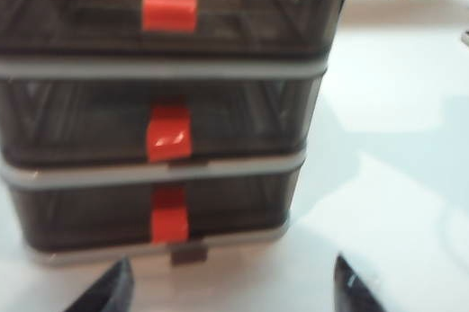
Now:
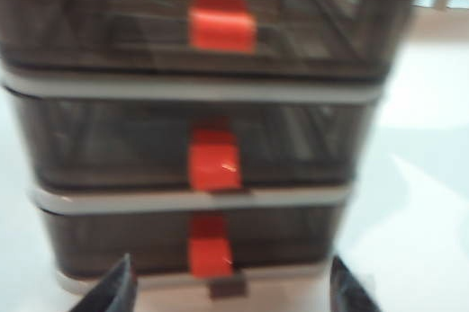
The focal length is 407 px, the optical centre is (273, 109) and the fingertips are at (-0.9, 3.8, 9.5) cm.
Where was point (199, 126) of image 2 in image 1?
[157, 104]
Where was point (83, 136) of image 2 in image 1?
[49, 116]
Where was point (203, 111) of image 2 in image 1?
[160, 90]
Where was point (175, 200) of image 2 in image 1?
[136, 173]
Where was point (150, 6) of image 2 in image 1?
out of view
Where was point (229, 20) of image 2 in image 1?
[178, 3]
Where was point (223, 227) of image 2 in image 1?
[182, 197]
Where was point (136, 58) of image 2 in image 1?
[95, 41]
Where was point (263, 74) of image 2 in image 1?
[213, 52]
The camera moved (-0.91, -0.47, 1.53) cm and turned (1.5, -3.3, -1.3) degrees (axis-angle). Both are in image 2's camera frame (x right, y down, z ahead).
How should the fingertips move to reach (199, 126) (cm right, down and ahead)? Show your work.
In image 1: (157, 104)
Lens distortion: small
Without the rotation = (157, 104) rotated by (-1.5, 3.3, 1.3) degrees = (182, 112)
Shift in x = 182 - 199 = -17 px
Pixels from centre = 182 - 273 = -91 px
Depth = (focal length * move right - pixels from centre * move ahead) / shift = (407 * (-0.91) - (-91) * 1.53) / (-17) = (-370.37 - (-139.23)) / (-17) = -231.14 / (-17) = 13.6 cm
Right of the camera = (x - centre x) * depth / focal length = (199 - 273) * 13.6 / 407 = -2.5 cm
Down from the camera = (y - centre y) * depth / focal length = (126 - 109) * 13.6 / 407 = 0.6 cm
From the fingertips = (right, down, depth) - fingertips = (-2.5, 0.6, 13.6) - (-0.9, 3.8, 9.5) = (-1.6, -3.2, 4.1) cm
Between the fingers? no
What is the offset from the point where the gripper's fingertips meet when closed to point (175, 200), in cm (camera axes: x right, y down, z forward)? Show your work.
In image 1: (136, 173)
Lens distortion: small
Without the rotation = (136, 173) rotated by (-1.5, 3.3, 1.3) degrees = (160, 180)
Shift in y = 180 - 200 = -20 px
Pixels from centre = 180 - 109 = 71 px
Depth = (focal length * move down - pixels from centre * move ahead) / shift = (407 * (-0.47) - 71 * 1.53) / (-20) = (-191.29 - 108.63) / (-20) = -299.92 / (-20) = 15.0 cm
Right of the camera = (x - centre x) * depth / focal length = (175 - 273) * 15.0 / 407 = -3.6 cm
Down from the camera = (y - centre y) * depth / focal length = (200 - 109) * 15.0 / 407 = 3.4 cm
From the fingertips = (right, down, depth) - fingertips = (-3.6, 3.4, 15.0) - (-0.9, 3.8, 9.5) = (-2.7, -0.4, 5.5) cm
Between the fingers? no
